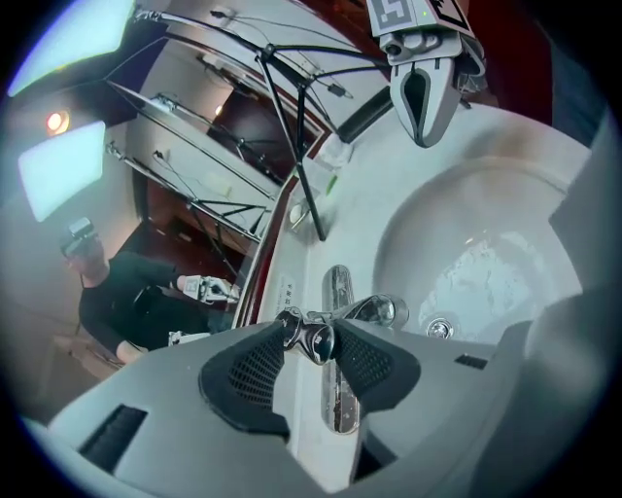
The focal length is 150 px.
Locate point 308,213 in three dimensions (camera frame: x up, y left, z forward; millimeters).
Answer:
(85, -1, 361)

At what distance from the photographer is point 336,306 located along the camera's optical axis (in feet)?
0.782

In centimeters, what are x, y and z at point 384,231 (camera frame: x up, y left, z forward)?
(2.9, -13.8, 24.7)

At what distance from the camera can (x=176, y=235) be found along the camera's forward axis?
4.197 feet

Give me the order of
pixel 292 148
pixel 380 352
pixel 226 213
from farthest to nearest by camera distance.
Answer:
1. pixel 226 213
2. pixel 292 148
3. pixel 380 352

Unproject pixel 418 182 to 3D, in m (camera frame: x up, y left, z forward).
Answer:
(0.125, -0.211, 0.229)

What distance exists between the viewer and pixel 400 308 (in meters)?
0.093

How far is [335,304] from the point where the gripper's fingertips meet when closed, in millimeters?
146

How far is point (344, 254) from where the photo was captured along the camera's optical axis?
296 mm

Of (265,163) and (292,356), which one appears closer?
(292,356)

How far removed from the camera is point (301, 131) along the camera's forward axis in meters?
0.281

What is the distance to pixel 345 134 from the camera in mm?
548

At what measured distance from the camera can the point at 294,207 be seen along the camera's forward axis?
385 mm

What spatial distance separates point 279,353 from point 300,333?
0.89 inches

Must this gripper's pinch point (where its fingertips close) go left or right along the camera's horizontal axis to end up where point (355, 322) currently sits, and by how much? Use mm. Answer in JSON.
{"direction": "right", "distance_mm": 27}

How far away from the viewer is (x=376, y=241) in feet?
0.818

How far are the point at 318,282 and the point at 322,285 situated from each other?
0.056 ft

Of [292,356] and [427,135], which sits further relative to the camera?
[292,356]

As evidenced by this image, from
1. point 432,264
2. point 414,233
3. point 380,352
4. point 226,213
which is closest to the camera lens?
point 380,352

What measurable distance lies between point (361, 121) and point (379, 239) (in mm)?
626

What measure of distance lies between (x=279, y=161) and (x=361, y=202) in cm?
57.0

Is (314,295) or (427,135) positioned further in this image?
(314,295)

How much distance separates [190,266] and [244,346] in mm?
1620

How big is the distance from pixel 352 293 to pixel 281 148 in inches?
29.63

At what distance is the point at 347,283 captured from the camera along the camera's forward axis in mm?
248

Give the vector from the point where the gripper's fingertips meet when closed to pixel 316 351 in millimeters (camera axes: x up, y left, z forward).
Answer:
(-25, 2, -13)

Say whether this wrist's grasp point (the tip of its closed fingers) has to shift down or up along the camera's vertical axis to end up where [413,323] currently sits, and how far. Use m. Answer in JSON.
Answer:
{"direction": "down", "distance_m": 0.043}
